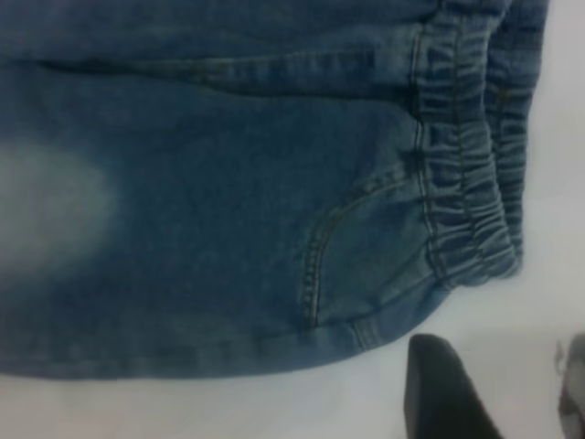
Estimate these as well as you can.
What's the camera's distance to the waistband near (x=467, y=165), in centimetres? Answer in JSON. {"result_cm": 31.0}
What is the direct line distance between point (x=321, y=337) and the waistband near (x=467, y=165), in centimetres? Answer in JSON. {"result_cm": 12.6}
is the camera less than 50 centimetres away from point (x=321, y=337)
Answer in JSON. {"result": true}
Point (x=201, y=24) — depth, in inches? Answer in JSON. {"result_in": 14.7}
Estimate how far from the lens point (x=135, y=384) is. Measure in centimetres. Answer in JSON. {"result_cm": 33.8}
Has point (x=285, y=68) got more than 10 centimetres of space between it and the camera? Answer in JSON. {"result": true}
